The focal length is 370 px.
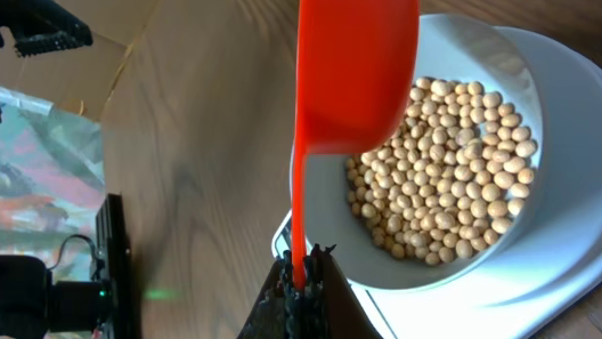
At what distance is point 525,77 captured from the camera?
0.427 feet

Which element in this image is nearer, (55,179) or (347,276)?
(347,276)

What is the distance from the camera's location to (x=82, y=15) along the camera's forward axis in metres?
0.770

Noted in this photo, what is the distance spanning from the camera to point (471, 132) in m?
0.175

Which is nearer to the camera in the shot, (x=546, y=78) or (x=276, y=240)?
(x=546, y=78)

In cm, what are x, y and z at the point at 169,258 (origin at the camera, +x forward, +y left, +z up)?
(46.1, 16.4, -11.1)

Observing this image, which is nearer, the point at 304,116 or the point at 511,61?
the point at 304,116

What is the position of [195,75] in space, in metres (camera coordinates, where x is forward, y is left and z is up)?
(0.545, 0.158, 0.140)

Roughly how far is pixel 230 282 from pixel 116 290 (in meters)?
0.241

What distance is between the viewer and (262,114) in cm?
39.0

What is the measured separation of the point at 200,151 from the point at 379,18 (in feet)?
1.349

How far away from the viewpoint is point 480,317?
17.6 cm

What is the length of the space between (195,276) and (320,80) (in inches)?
14.44

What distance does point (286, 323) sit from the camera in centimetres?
6.9

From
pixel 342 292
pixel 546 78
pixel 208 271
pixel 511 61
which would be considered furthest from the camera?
pixel 208 271

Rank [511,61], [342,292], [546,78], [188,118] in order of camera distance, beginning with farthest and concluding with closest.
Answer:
[188,118], [546,78], [511,61], [342,292]

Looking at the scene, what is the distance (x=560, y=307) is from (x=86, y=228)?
4.117 ft

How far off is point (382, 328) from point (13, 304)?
0.428m

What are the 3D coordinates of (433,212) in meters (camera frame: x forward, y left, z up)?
(0.179, -0.064, -0.021)

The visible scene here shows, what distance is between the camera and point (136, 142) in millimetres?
665

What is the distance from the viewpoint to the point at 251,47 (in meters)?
0.444

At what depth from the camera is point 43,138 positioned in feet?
2.982
